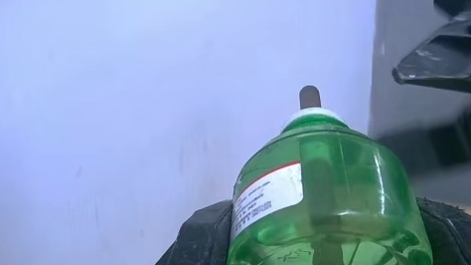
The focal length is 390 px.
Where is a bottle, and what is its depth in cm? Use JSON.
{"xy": [319, 231], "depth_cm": 7.1}
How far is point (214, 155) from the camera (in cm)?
31.1
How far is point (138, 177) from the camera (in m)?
0.244
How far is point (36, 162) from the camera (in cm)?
18.4
